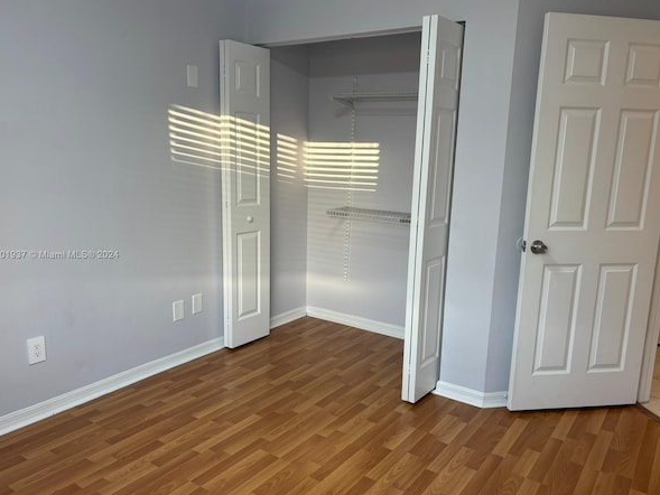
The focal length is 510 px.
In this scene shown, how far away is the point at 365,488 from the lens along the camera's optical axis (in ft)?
7.05

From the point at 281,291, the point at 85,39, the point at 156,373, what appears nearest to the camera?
the point at 85,39

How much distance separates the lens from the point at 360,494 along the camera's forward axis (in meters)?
2.11

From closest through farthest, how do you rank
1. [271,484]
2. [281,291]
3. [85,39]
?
[271,484], [85,39], [281,291]

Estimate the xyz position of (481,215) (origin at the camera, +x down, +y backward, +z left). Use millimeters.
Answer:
(-172, -2758, -815)

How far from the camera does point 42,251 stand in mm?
2527

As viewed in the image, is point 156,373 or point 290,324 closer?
point 156,373

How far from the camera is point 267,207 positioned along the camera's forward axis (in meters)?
3.73

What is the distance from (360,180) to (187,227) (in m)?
1.41

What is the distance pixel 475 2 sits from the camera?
8.63 ft

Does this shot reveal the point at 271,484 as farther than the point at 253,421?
No

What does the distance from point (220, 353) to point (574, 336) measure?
7.35 ft

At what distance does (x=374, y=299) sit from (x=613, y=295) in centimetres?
174

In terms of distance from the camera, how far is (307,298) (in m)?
4.41

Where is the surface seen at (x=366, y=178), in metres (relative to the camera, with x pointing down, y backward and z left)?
(-0.53, -3.96, -0.29)

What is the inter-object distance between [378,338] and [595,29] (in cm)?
244

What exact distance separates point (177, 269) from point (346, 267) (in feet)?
4.67

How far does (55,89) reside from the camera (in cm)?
250

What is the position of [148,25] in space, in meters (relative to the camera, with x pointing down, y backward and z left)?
(-1.24, -2.89, 1.01)

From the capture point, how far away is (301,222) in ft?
14.0

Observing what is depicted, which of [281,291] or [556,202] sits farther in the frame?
[281,291]

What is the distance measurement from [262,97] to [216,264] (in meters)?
1.19

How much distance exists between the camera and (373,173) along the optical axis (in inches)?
155
